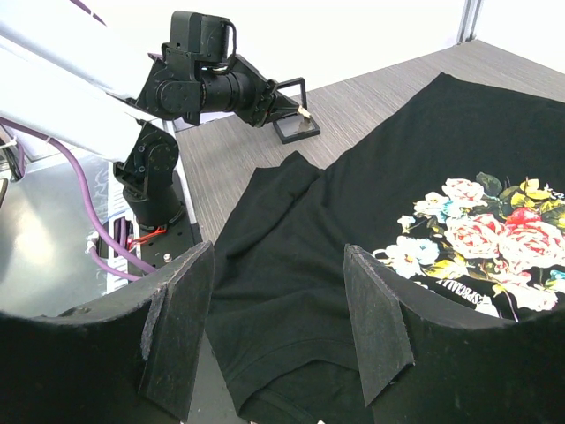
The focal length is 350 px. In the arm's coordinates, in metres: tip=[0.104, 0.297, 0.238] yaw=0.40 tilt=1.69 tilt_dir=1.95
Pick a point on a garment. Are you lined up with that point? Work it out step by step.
Garment: at (438, 172)
Where the gripper would land if lowered vertically: (318, 415)
Gap right in the picture ≈ 0.193 m
Gap up in the picture ≈ 0.297 m
Picture right, in the arm's axes = (cos(yaw), sin(yaw)) = (cos(0.40), sin(0.40)) = (0.921, 0.389)
Picture up, in the arm's axes = (-sin(yaw), cos(yaw)) = (-0.389, 0.921)
Move = gap right × picture right + gap up × picture up = 0.193 × (0.921, 0.389) + 0.297 × (-0.389, 0.921) = (0.062, 0.349) m
Target = tip + move = (0.104, 0.297) + (0.062, 0.349) = (0.166, 0.646) m
Length of the move = √(0.062² + 0.349²) = 0.354 m
Lined up (within 0.02 m)? 0.354 ≥ 0.02, so no
